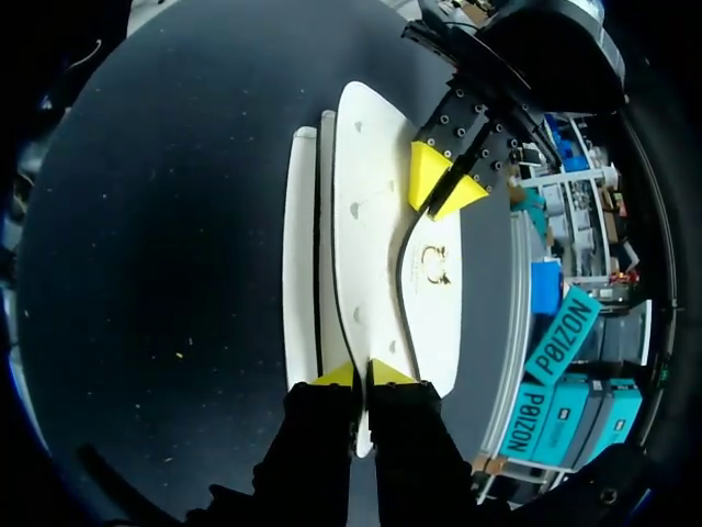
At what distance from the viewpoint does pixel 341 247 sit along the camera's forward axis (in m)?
0.100

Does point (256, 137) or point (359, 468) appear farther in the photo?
point (359, 468)

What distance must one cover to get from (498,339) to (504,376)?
484mm

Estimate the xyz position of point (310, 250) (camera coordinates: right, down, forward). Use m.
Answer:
(-0.031, -0.013, 0.137)

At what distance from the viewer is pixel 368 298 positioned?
0.360ft

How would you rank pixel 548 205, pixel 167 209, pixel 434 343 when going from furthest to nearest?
pixel 548 205 → pixel 434 343 → pixel 167 209

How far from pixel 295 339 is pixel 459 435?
340 mm

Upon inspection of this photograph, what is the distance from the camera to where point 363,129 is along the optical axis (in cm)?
11.3

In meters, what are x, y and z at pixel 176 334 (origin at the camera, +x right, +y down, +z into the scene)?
(-0.094, 0.031, 0.086)

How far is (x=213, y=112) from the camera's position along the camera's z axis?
93mm

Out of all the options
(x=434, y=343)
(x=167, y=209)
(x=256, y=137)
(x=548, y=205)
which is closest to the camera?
(x=167, y=209)

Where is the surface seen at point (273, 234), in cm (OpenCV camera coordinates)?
(-5.1, -2.2, 12.5)

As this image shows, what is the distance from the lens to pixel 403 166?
0.135 m

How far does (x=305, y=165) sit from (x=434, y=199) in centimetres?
8.6

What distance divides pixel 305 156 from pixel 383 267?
0.090m

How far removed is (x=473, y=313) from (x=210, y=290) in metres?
0.303

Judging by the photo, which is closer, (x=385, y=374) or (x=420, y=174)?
(x=385, y=374)

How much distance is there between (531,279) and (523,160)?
1457 millimetres

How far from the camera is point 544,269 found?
649 millimetres

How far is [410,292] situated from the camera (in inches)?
5.23

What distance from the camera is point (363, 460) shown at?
0.159 meters

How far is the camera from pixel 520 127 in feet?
0.352
